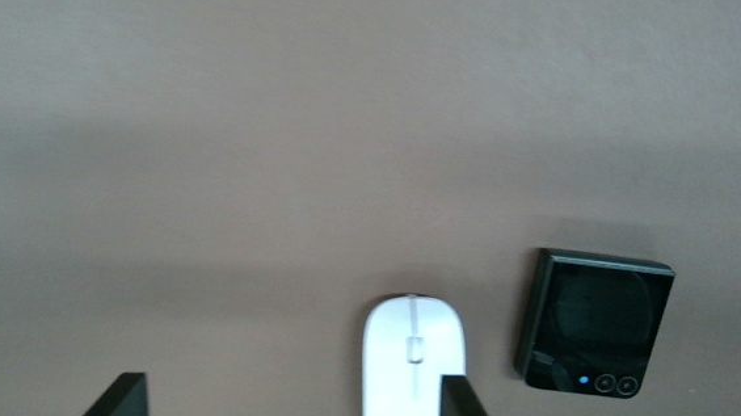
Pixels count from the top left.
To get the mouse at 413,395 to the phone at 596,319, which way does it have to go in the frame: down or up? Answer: up
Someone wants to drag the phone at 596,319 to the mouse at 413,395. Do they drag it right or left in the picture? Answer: left
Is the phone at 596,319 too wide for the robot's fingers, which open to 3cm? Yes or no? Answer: yes
